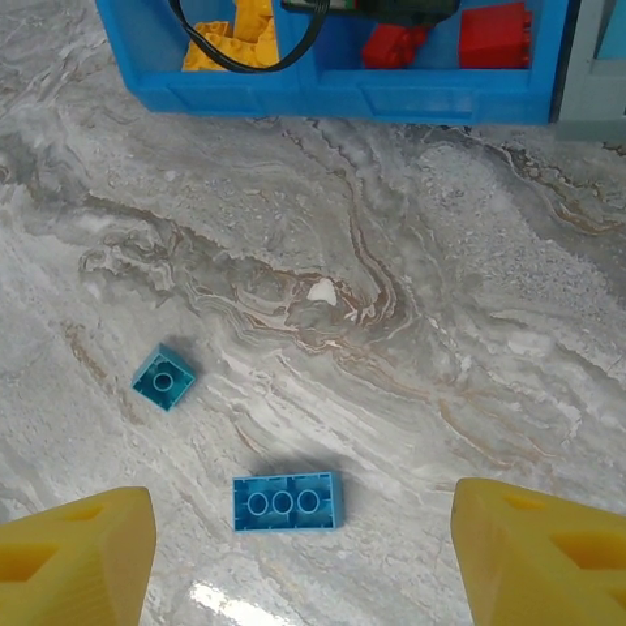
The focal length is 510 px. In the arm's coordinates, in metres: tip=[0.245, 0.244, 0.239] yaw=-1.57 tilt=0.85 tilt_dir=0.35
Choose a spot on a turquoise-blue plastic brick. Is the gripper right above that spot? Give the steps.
Turquoise-blue plastic brick: pixel (290, 501)
Going straight down, the gripper lands at: (443, 497)
Error right in the picture ≈ -0.087 m
Error up in the picture ≈ -0.001 m
Picture right, in the arm's axes = (cos(yaw), sin(yaw)) = (cos(-1.57), sin(-1.57)) = (0.001, -1.000)
Picture up, in the arm's axes = (-sin(yaw), cos(yaw)) = (1.000, 0.001)
Move = error right * picture right + error up * picture up = -0.087 * (0.001, -1.000) + (-0.001) * (1.000, 0.001) = (-0.001, 0.087) m
Goal = tip + move = (0.245, 0.244) + (-0.001, 0.087) = (0.244, 0.331) m
Distance to move = sqrt((-0.001)^2 + 0.087^2) = 0.087 m
Lined up (within 0.02 m)? 0.087 >= 0.02, so no
